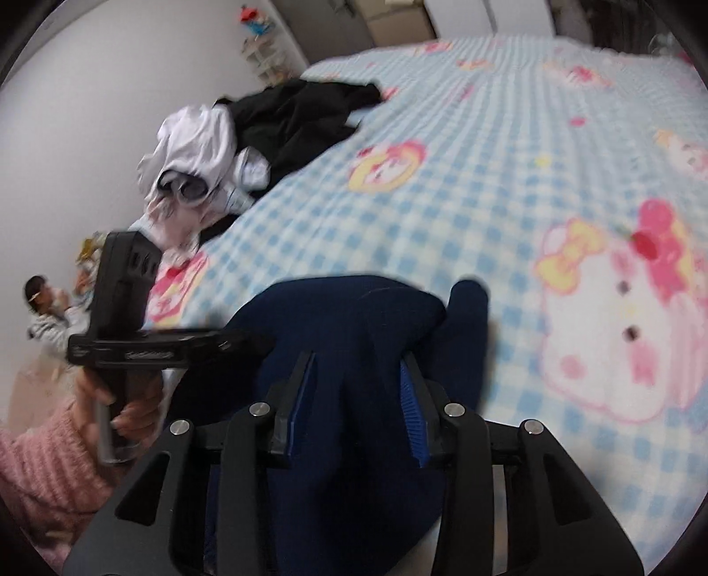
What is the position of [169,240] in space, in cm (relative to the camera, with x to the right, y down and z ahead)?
(-28.2, -7.4, 34.8)

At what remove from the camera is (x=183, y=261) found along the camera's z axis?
1.136ft

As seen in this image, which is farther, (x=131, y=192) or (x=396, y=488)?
(x=131, y=192)

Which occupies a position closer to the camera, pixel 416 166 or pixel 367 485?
pixel 367 485

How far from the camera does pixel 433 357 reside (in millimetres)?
141

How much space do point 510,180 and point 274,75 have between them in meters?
2.689

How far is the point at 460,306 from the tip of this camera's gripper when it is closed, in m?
0.076

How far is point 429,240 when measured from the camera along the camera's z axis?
21.3 centimetres

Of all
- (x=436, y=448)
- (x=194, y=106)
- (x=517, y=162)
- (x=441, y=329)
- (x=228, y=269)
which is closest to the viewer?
(x=436, y=448)

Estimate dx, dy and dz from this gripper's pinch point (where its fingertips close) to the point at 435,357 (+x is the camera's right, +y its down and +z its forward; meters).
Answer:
(0.045, 0.001, 0.012)

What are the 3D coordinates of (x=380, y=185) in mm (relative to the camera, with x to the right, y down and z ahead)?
(30, -109, 274)

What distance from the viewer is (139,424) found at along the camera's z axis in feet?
0.486

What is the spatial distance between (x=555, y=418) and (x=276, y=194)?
1.252 feet

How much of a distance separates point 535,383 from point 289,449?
0.133 meters

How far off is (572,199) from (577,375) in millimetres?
162

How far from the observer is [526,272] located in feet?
0.561

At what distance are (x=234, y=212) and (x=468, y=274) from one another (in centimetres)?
33.6

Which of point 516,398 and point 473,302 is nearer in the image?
point 516,398

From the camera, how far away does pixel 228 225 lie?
1.245 ft

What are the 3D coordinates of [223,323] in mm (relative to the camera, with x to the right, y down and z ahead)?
(-128, 35, 249)

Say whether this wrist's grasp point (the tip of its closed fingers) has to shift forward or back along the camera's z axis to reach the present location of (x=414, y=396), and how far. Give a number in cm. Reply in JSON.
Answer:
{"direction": "back", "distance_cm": 4.7}

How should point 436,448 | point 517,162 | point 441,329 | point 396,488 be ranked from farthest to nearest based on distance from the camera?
point 517,162 → point 441,329 → point 396,488 → point 436,448

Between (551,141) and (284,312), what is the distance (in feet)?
1.138

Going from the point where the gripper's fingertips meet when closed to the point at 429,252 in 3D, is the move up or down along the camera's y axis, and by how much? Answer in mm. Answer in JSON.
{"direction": "up", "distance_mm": 65}

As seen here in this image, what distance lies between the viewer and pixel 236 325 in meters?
0.219

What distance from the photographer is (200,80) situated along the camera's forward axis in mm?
1543

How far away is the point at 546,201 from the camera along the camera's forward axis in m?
0.188
